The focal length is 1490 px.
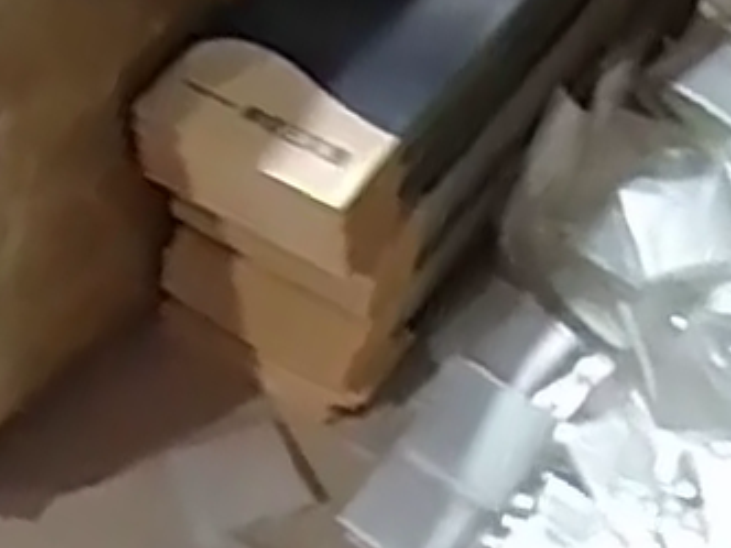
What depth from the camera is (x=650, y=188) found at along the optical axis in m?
0.533

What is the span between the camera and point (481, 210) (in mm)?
512

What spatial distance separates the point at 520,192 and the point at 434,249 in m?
0.054

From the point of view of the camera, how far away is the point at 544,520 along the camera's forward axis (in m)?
0.468

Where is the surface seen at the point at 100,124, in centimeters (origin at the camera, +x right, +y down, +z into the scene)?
(-7.8, -4.4, 43.7)

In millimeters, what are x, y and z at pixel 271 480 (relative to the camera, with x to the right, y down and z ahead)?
(-31, 69, 499)

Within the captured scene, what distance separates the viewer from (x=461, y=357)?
0.506 meters

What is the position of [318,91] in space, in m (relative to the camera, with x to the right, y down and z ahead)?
(-0.014, -0.054, 0.442)

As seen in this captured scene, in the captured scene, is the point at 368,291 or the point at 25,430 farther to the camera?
the point at 25,430

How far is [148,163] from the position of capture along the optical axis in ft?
1.498

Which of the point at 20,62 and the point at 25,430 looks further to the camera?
the point at 25,430

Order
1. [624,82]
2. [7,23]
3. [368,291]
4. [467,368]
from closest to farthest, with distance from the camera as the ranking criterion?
1. [7,23]
2. [368,291]
3. [467,368]
4. [624,82]

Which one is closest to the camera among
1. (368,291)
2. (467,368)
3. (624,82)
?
(368,291)

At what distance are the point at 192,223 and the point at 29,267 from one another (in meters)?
0.061

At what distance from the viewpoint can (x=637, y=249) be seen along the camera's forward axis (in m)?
0.519

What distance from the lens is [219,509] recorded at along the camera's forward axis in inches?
19.45

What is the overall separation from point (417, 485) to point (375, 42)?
0.143 metres

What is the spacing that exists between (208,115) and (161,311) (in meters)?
0.118

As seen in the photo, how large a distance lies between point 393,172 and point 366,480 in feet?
0.373

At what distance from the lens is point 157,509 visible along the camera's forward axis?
497mm

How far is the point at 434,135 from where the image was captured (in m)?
0.446

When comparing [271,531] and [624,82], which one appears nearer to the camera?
[271,531]

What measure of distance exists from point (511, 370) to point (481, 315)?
0.078 ft
